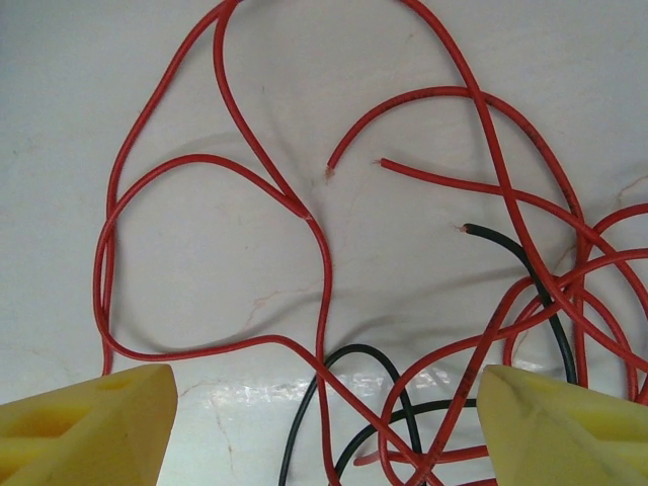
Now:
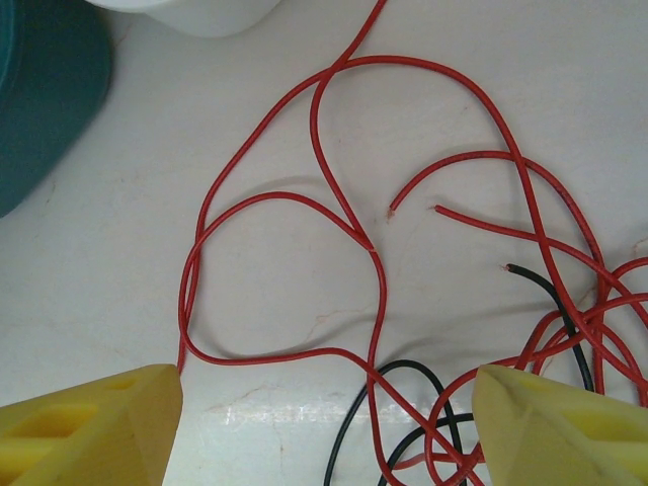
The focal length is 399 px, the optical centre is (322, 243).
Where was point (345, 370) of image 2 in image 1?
[292, 359]
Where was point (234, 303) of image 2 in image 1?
[160, 289]
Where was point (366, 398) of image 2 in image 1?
[316, 391]
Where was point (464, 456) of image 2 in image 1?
[422, 455]
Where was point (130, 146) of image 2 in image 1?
[18, 110]
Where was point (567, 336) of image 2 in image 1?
[542, 306]
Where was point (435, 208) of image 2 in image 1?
[381, 162]
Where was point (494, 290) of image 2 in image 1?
[456, 256]
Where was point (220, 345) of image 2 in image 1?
[150, 339]
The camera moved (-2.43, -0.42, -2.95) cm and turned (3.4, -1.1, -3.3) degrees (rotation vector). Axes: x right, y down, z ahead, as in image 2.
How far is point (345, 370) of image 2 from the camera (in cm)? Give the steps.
Same point in image 1: (292, 359)
Lens distortion: small
Corrected for the turn = (292, 359) rotated by (-3.4, 1.1, 3.3) degrees = (292, 383)
Disparity in x = 292 - 345 = -53 px
Pixels from centre = 292 - 322 = -30 px
Depth = (focal length × move right - pixels from centre × move ahead) / disparity = (399 × (-2.43) - (-30) × (-2.95)) / (-53) = (-969.57 - 88.5) / (-53) = -1058.07 / (-53) = 20.0 cm
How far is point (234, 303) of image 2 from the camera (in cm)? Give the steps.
Same point in image 1: (160, 289)
Lens distortion: small
Corrected for the turn = (160, 289) rotated by (-3.4, 1.1, 3.3) degrees = (165, 303)
Disparity in x = 165 - 234 = -69 px
Pixels from centre = 165 - 322 = -157 px
Depth = (focal length × move right - pixels from centre × move ahead) / disparity = (399 × (-2.43) - (-157) × (-2.95)) / (-69) = (-969.57 - 463.15) / (-69) = -1432.72 / (-69) = 20.8 cm
